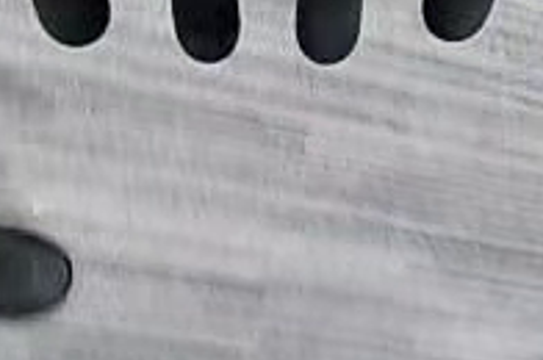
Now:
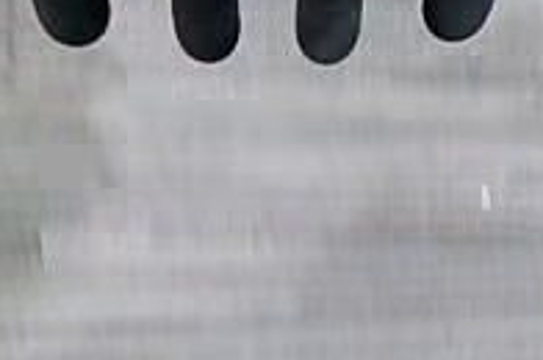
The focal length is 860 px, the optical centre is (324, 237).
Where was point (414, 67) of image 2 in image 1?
out of view
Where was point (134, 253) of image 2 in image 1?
hidden
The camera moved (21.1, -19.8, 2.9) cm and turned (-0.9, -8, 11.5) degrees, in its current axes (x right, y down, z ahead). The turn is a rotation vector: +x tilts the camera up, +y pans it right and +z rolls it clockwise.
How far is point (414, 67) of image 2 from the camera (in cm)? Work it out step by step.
In image 1: out of view, so can't triangulate
Depth ≈ 67.1 cm
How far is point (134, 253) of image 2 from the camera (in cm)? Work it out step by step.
In image 1: hidden, so can't triangulate
Depth ≈ 62.7 cm
